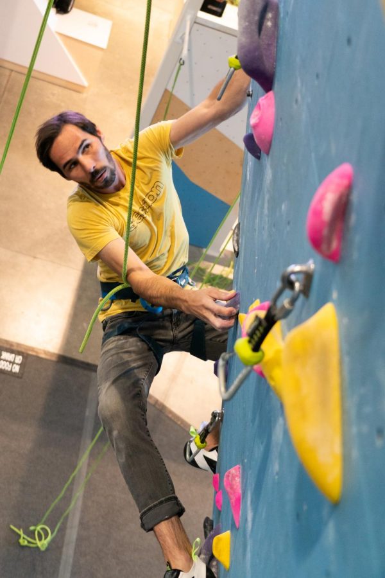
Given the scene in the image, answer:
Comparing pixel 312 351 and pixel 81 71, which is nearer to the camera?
pixel 312 351

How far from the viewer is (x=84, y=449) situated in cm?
253

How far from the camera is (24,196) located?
3299 millimetres

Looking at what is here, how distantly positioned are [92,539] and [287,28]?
1.93 metres

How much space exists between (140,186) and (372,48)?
56.8 inches

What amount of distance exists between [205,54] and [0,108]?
154cm

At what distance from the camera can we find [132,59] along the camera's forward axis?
4.28 metres

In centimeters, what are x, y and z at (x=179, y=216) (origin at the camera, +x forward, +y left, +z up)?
(204, 4, 23)

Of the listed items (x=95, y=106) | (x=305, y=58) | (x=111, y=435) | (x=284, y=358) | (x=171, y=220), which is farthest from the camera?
(x=95, y=106)

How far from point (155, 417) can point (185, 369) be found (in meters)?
0.31

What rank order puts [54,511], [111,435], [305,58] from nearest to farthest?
[305,58] < [111,435] < [54,511]

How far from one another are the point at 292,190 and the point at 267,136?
0.23 meters

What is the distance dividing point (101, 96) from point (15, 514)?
8.32 feet

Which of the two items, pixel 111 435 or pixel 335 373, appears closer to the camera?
pixel 335 373

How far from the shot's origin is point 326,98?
2.23 ft

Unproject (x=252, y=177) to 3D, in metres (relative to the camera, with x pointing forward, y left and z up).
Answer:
(1.29, -0.12, 0.22)

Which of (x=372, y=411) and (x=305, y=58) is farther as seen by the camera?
(x=305, y=58)

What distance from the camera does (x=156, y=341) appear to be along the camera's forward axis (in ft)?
6.23

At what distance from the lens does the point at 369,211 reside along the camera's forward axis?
51 centimetres

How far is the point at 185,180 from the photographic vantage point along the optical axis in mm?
3029

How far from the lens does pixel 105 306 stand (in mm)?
2006

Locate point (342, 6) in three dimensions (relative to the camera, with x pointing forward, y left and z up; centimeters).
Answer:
(64, -15, 27)

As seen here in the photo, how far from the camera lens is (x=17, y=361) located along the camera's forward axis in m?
2.70
